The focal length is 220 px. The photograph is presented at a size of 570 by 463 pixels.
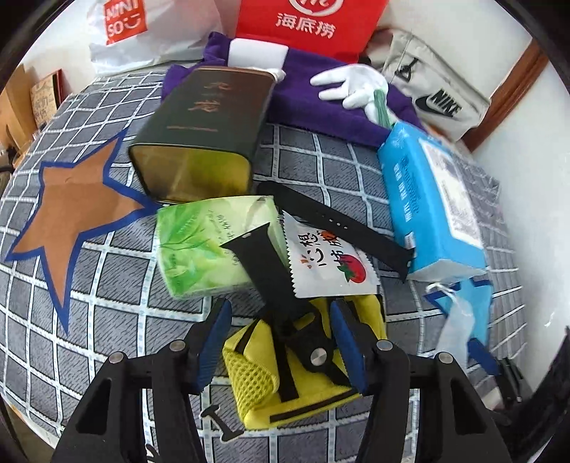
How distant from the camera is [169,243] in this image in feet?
0.370

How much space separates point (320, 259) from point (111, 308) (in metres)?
0.142

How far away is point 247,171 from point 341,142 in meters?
0.155

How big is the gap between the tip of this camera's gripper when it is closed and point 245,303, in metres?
0.023

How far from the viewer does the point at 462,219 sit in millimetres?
142

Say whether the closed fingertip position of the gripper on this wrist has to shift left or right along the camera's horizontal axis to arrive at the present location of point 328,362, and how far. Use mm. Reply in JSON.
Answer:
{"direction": "right", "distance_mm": 28}

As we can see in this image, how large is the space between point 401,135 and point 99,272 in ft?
0.949

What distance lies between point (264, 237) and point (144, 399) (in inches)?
5.26

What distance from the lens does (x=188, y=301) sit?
0.127 m

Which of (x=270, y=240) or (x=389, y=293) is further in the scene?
(x=389, y=293)

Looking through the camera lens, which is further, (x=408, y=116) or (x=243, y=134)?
(x=408, y=116)

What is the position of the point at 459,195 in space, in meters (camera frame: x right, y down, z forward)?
(0.171, -0.050, 0.155)

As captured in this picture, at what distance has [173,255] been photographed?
4.41 inches

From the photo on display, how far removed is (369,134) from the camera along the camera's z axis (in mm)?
206

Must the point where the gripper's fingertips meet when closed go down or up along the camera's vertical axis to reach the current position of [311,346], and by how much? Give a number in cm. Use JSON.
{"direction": "down", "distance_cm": 2.1}

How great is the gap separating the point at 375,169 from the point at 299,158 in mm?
91

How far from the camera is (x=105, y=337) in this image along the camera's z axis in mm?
101

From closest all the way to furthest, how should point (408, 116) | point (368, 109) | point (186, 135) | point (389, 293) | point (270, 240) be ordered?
point (186, 135) < point (270, 240) < point (389, 293) < point (368, 109) < point (408, 116)

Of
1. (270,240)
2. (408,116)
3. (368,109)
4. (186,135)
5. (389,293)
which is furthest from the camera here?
(408,116)

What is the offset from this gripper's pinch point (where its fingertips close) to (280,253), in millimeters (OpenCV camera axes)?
(0, -32, -2)

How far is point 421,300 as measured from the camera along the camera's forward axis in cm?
16.6

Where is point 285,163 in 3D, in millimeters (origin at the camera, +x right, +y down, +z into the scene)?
(4, -76, 189)

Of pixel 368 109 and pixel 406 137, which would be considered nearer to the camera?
pixel 406 137

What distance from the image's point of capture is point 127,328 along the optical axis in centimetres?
10.8

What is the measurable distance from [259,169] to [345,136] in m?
0.112

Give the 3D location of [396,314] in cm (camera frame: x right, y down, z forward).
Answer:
(9.3, 5.4, 15.5)

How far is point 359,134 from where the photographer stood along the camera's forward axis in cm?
20.8
